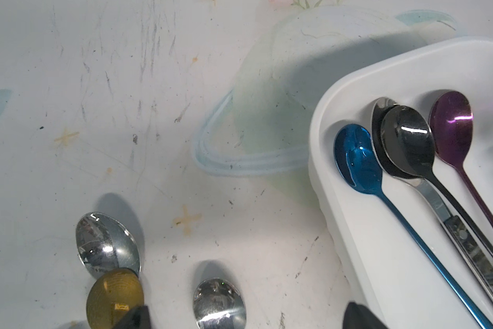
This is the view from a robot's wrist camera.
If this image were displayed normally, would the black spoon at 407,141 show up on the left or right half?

right

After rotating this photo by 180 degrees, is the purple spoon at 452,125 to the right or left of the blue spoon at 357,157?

left

